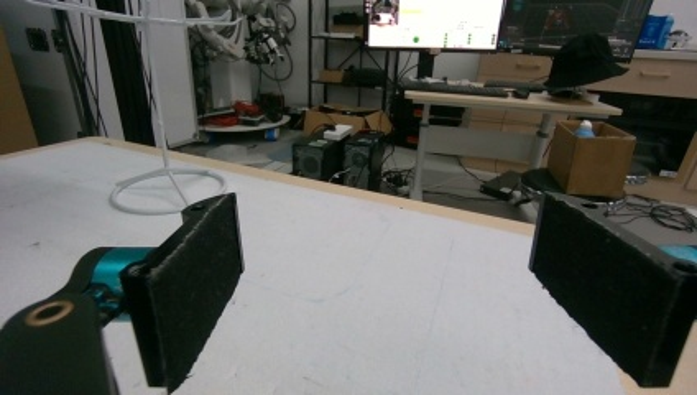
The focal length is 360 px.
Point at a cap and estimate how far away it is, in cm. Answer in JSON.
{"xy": [584, 66], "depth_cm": 130.6}
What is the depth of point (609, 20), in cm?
145.8
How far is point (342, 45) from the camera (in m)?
3.313
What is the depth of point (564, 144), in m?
1.131
